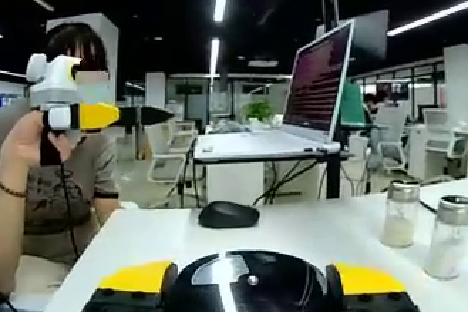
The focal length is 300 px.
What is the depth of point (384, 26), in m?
1.657
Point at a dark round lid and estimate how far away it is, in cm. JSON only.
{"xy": [242, 298], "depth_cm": 8.5}
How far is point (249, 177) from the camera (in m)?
2.013
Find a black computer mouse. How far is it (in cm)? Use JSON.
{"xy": [219, 215], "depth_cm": 46.4}
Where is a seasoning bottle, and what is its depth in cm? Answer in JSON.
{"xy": [457, 208], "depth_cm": 25.3}
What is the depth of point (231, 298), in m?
0.085
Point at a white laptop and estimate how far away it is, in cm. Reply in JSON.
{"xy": [307, 74], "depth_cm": 73.3}
